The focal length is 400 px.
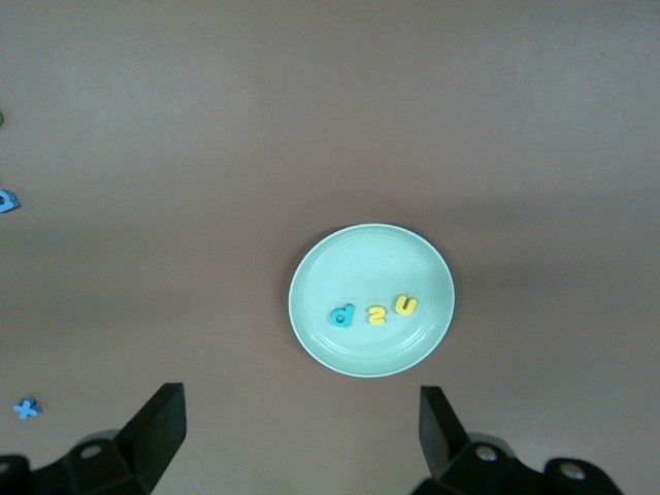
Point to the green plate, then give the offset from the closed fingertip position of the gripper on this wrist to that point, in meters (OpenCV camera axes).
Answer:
(319, 268), offset (-0.005, -0.036, 0.316)

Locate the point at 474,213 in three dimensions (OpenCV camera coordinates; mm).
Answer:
(169, -42, 473)

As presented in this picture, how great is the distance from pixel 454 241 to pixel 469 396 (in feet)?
0.72

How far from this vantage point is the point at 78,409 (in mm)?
537

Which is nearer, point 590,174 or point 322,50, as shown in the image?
point 322,50

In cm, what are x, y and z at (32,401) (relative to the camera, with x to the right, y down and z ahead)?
(-40.2, 20.4, 53.0)

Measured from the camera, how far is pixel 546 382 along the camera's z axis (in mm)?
535

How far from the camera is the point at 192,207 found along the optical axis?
46.6 centimetres

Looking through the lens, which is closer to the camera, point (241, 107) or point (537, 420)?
point (241, 107)

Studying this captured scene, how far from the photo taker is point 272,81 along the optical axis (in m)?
0.43

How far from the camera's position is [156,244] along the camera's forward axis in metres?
0.48

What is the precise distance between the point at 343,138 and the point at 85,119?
0.29 meters

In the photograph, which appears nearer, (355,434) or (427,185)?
(427,185)

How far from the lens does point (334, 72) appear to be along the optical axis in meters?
0.43

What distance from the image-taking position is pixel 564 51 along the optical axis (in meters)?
0.43

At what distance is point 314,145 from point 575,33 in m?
0.30

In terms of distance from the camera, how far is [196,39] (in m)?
0.42

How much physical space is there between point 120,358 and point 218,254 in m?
0.20
